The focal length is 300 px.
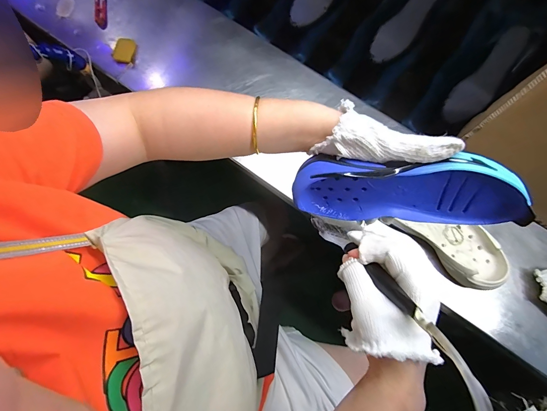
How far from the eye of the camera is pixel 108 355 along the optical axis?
7.81 inches

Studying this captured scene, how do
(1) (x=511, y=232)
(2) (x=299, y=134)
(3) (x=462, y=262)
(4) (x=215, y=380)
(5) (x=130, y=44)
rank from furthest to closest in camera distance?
(5) (x=130, y=44), (1) (x=511, y=232), (3) (x=462, y=262), (2) (x=299, y=134), (4) (x=215, y=380)

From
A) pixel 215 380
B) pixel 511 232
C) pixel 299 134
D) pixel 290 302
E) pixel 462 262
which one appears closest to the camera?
pixel 215 380

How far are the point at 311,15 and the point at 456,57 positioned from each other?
31.9cm

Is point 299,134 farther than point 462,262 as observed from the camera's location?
No

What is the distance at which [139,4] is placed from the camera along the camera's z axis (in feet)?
2.113

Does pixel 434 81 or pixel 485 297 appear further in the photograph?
pixel 434 81

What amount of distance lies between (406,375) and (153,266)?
22.0 centimetres

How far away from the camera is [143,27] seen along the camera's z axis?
63.0 centimetres

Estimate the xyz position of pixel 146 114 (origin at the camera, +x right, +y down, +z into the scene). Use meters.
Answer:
(-0.122, -0.088, 0.294)

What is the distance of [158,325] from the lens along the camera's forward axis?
19.9 cm

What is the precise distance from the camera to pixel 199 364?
22.5 cm

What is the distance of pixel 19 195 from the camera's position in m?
0.186

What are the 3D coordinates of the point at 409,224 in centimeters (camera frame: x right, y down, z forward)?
(22.6, 3.1, 49.3)

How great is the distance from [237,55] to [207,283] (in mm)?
499

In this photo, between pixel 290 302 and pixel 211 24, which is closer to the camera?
pixel 211 24

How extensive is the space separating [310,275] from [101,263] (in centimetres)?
99.0

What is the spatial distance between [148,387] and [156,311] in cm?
4.4

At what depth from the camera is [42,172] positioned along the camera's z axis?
211mm

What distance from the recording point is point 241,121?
307 millimetres

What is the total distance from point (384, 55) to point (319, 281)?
0.785 m

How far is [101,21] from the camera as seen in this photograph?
627 millimetres

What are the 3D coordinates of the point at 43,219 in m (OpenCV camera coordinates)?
(-0.146, 0.009, 0.194)
